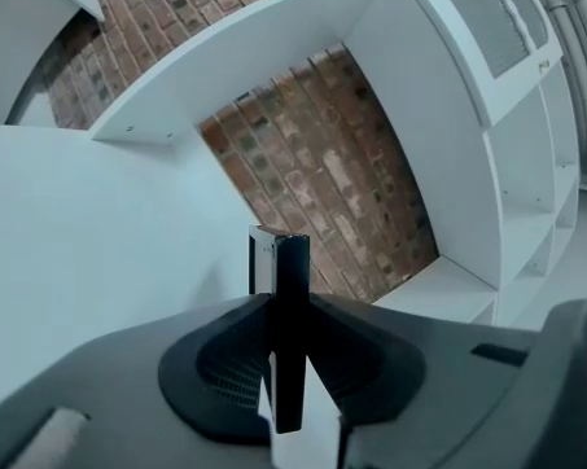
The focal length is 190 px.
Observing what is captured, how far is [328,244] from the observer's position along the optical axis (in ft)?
1.91

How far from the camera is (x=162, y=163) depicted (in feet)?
1.04

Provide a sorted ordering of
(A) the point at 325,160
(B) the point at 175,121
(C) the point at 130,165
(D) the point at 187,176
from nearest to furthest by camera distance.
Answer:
(C) the point at 130,165 < (B) the point at 175,121 < (D) the point at 187,176 < (A) the point at 325,160

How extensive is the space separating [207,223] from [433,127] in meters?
0.50

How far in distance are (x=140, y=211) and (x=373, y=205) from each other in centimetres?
55.6

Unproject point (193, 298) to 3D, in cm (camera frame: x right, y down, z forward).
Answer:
(-13.1, 8.9, 24.3)

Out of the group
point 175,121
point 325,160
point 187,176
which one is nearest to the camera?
point 175,121

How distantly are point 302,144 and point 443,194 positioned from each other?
37.2 cm

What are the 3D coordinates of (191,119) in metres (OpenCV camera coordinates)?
(-0.208, -0.227, 0.322)

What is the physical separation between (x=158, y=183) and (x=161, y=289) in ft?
0.62

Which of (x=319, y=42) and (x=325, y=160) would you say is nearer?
(x=319, y=42)

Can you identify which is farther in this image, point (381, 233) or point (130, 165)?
point (381, 233)

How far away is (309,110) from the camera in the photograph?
43.8cm

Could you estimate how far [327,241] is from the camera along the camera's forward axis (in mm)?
579

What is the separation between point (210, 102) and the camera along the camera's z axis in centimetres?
30.5

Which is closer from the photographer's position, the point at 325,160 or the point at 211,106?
the point at 211,106

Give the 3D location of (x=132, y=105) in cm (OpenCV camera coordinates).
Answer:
(-20.4, -15.5, 16.7)

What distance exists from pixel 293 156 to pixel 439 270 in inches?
21.40

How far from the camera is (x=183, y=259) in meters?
0.26

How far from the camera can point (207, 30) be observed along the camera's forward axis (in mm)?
133

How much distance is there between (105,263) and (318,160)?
48.1 cm

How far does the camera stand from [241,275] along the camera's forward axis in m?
0.41

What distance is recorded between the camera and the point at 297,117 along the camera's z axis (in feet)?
1.45
